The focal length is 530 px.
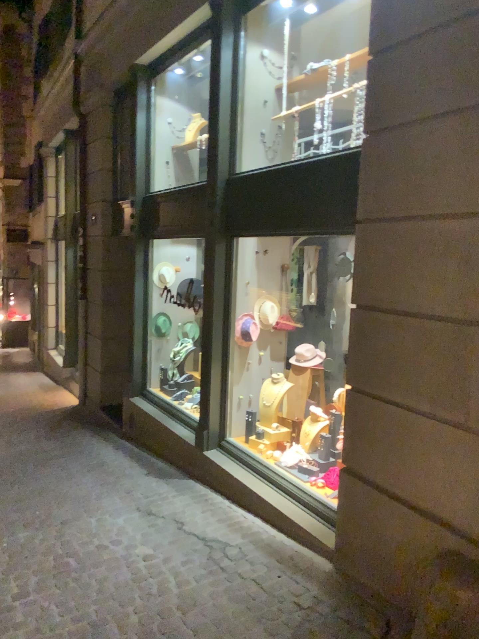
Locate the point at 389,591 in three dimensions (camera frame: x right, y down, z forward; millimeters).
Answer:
(781, 1445, 2744)

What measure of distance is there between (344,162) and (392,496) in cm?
198

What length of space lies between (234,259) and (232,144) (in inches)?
38.0

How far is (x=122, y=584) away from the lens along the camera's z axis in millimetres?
2990

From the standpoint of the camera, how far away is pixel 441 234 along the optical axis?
245 cm

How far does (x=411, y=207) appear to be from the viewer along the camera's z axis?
2.60m

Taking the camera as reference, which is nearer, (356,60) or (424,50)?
(424,50)

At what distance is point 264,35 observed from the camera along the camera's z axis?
15.0 feet

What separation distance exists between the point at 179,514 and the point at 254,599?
121cm

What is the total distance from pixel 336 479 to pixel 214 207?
7.72 feet

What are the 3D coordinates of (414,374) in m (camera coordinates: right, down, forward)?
(0.87, 0.31, 2.61)

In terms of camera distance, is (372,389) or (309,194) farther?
(309,194)

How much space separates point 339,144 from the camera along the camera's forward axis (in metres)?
3.76

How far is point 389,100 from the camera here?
2717 mm

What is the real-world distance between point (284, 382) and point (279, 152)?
2.06 m

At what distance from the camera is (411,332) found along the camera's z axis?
2.62m

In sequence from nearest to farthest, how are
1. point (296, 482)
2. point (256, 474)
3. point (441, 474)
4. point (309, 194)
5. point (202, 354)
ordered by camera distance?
1. point (441, 474)
2. point (309, 194)
3. point (296, 482)
4. point (256, 474)
5. point (202, 354)

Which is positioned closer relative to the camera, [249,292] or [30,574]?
[30,574]

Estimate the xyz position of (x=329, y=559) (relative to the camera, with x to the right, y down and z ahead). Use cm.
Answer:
(54, 147, 316)

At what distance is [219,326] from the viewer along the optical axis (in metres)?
4.63

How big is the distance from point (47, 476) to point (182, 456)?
47.4 inches

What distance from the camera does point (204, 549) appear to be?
338 cm

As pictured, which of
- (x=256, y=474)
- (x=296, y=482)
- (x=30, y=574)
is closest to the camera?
(x=30, y=574)
